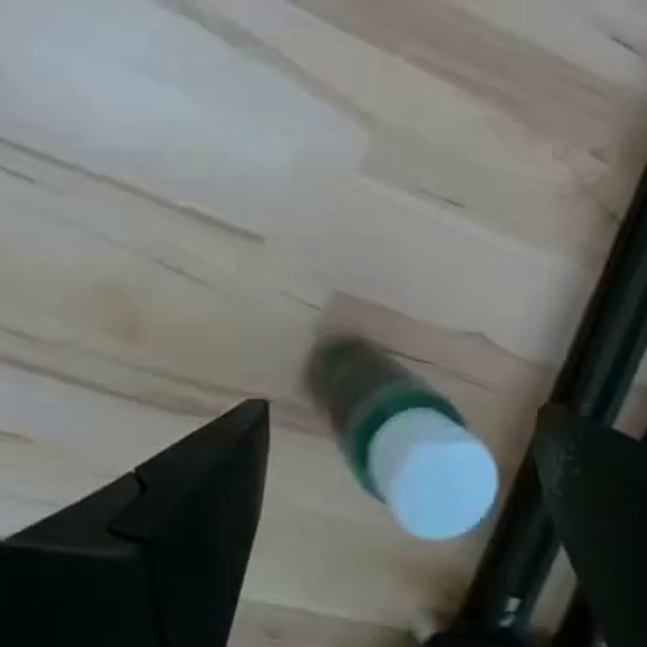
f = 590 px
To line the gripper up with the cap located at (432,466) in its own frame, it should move 1 cm to the right and 2 cm down.
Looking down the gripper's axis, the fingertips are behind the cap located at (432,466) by 2 cm.
